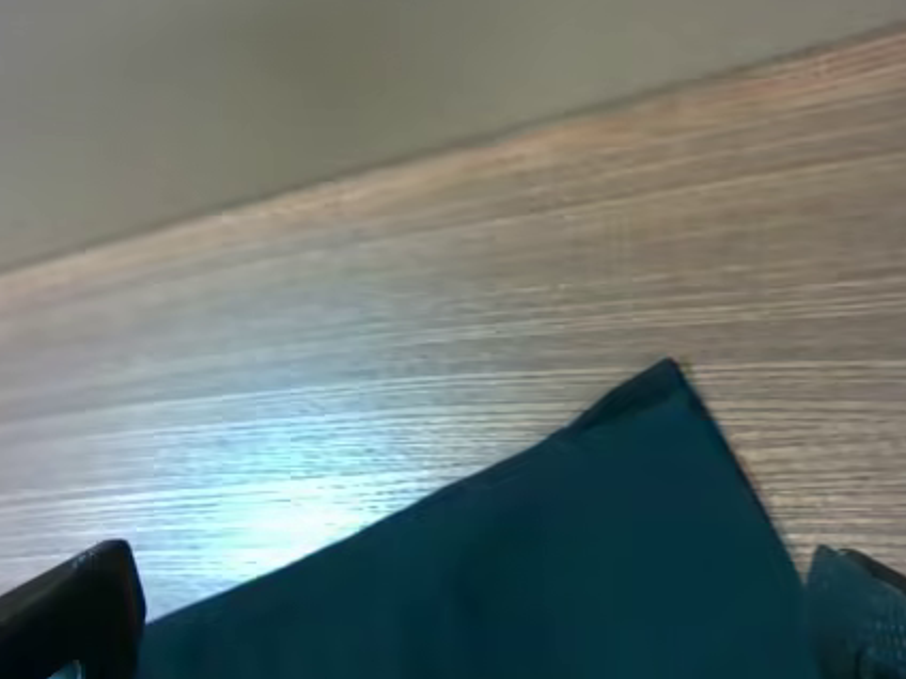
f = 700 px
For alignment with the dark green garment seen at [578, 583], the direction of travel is right.
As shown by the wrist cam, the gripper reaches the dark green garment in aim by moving down.
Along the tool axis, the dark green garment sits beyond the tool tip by 10.4 centimetres.
